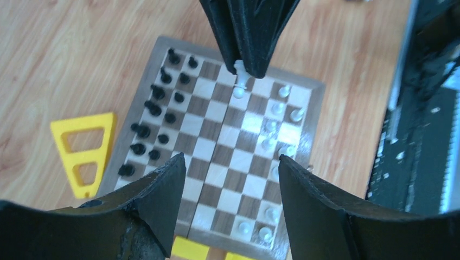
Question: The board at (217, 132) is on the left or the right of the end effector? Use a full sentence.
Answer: To reach the board, the hand has to go left.

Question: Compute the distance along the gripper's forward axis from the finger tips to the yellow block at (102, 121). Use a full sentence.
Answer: Projected onto the approach axis, the distance from the fingertips to the yellow block at (102, 121) comes to 16.0 cm.

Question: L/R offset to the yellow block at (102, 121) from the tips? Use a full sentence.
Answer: The off-center distance of the yellow block at (102, 121) from the gripper centerline is 20.4 cm to the left.

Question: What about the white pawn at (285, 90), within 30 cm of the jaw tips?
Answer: Yes.

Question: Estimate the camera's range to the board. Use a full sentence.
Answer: In camera coordinates, the board has a depth of 35.8 cm.

